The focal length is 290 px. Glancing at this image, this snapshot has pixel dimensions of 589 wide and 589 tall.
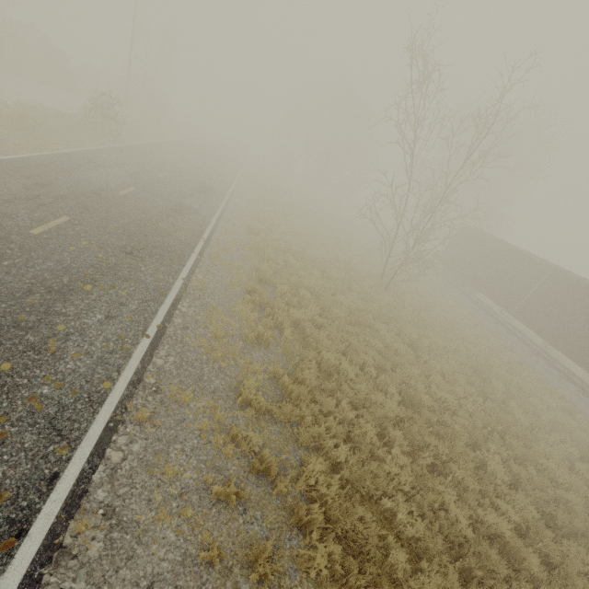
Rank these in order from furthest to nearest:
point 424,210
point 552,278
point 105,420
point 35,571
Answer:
1. point 552,278
2. point 424,210
3. point 105,420
4. point 35,571

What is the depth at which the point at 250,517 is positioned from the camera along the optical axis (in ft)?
14.6

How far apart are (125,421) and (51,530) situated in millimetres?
1568

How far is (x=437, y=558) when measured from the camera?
494 cm

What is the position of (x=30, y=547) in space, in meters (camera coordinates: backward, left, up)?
(-3.16, 2.83, -2.71)

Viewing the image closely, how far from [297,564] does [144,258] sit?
8.11 metres

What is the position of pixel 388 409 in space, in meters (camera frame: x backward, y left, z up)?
(-7.58, -2.43, -2.97)

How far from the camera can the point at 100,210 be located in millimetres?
9992

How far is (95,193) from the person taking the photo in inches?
429

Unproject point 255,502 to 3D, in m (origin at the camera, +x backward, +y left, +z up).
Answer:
(-4.65, 0.62, -3.29)

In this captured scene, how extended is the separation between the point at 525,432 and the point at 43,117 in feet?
86.3

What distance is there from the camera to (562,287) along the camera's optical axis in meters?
17.1

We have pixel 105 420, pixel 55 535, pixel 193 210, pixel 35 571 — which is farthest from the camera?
pixel 193 210

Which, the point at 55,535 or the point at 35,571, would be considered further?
the point at 55,535

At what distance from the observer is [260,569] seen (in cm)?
370

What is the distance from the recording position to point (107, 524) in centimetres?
369

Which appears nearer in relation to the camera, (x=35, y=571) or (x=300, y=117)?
(x=35, y=571)

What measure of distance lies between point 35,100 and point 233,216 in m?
18.2

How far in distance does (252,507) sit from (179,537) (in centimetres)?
112

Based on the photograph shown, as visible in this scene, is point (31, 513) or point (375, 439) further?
point (375, 439)

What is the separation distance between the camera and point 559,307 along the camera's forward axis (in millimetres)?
16969

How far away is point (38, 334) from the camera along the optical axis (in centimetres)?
519
